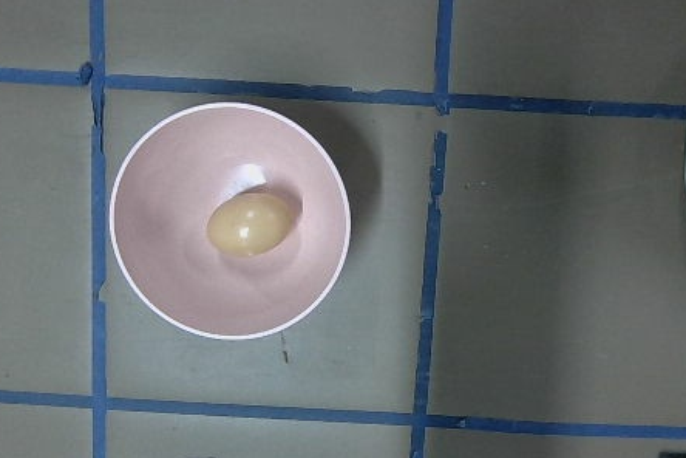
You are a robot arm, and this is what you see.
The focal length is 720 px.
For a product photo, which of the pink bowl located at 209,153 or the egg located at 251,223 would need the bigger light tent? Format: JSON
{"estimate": "the pink bowl"}
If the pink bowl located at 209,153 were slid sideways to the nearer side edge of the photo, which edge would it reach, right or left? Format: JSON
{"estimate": "left"}
